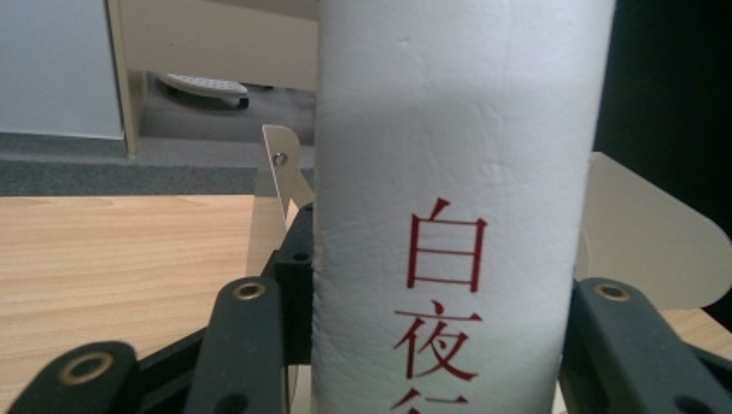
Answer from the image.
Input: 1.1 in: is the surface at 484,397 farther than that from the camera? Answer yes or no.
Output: Yes
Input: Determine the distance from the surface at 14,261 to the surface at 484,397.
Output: 14.6 in
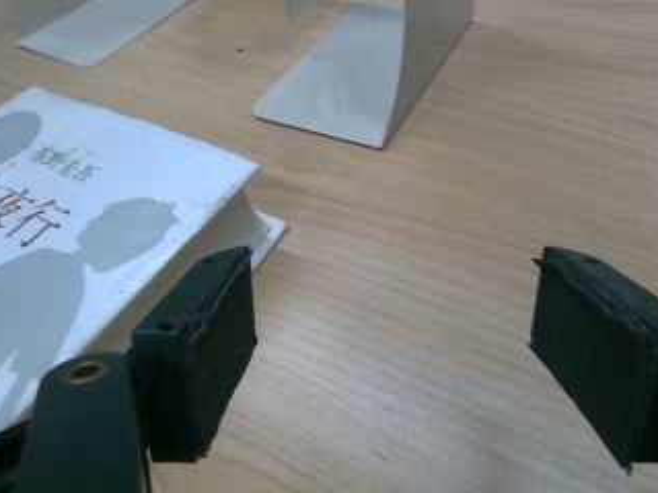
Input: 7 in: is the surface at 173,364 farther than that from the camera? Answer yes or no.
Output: No
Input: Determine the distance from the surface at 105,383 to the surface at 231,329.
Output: 0.9 in
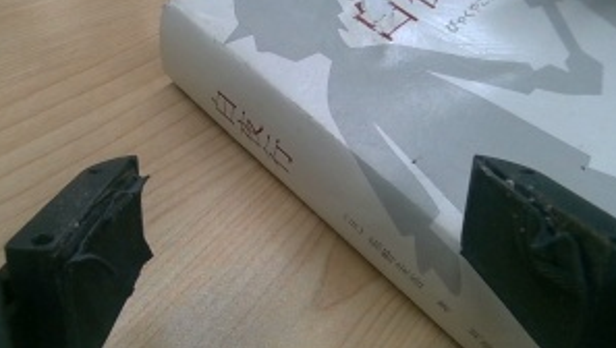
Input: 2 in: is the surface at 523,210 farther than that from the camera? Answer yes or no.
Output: Yes
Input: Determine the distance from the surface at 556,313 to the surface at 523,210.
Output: 0.6 in
